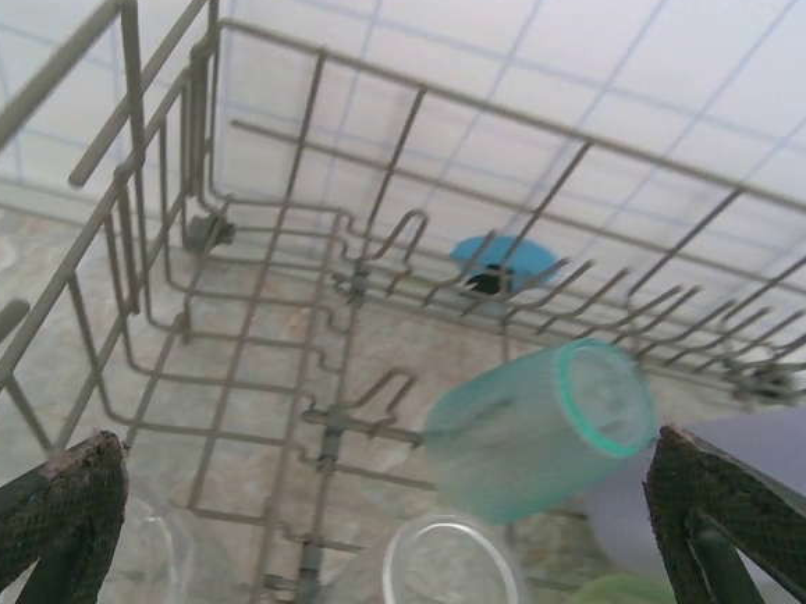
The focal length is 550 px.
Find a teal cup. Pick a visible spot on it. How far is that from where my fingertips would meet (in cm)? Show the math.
Where the fingertips would meet: pixel (388, 460), depth ≈ 9.6 cm
Teal cup: pixel (536, 430), depth ≈ 24.3 cm
Forward = object depth - fingertip depth = 24.3 - 9.6 = 14.7 cm
Right of the fingertips ≈ 6.8 cm
Down from the fingertips ≈ 3.8 cm
Distance = sqrt(forward^2 + right^2 + down^2) = sqrt(14.7^2 + 6.8^2 + 3.8^2) = 16.6 cm
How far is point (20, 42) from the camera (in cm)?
33.0
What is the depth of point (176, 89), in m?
0.264
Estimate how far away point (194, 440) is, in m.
0.320
